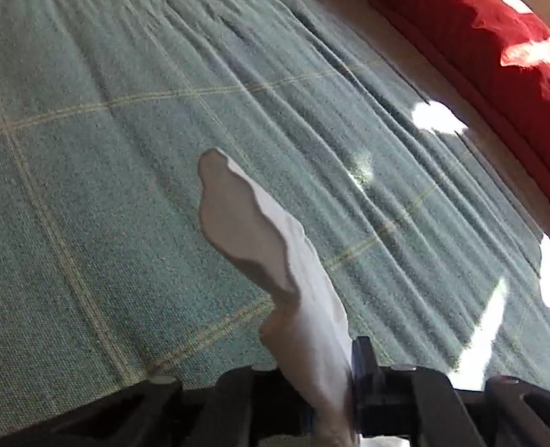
how far the surface at [399, 29] from the surface at [478, 313]
Roughly is fine.
511 mm
Quick one: depth of the surface at [339, 62]? Roughly is fine.
503 mm
how much behind the surface at [170, 151] is the surface at [424, 147]
Roughly is fine.
189 mm
What distance separates the surface at [450, 340] from the camera? Roughly is fine.
324 mm
Estimate the camera's range to the surface at [441, 442]. Roughly is fine.
67 mm
